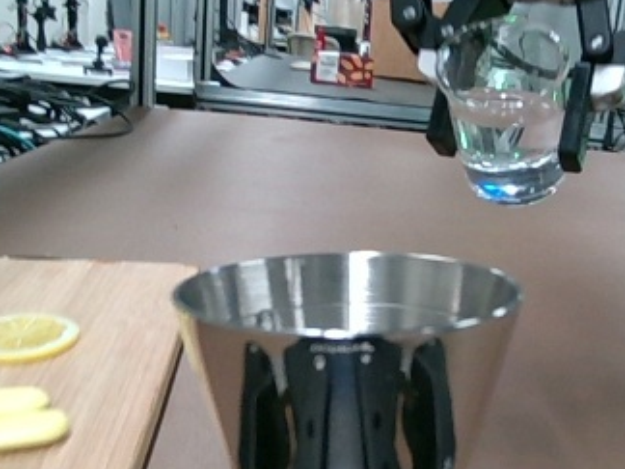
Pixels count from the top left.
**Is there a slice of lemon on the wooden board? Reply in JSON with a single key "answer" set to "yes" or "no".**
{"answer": "yes"}

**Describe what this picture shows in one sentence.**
A robot gripper holds a small glass of clear liquid above a brown table, with a shiny metal cup in front of it and a wooden board with yellow fruit slices to the left.

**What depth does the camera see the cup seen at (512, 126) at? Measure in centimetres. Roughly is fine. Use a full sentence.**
Looking through the camera, the cup seen at (512, 126) is about 29 centimetres away.

